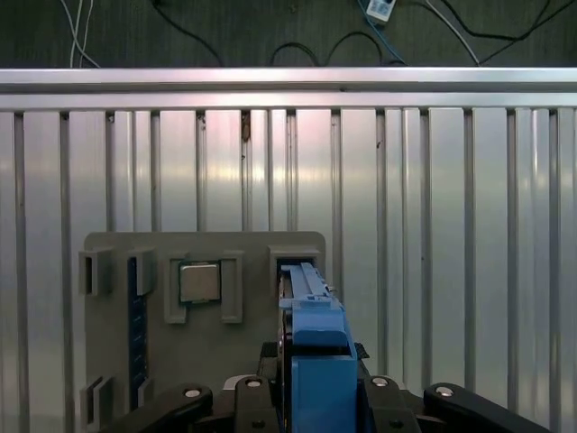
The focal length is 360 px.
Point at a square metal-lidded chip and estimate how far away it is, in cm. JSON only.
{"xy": [199, 279], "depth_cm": 29.9}
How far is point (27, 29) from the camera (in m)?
1.15
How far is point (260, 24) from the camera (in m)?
1.15
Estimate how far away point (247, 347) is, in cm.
30.8
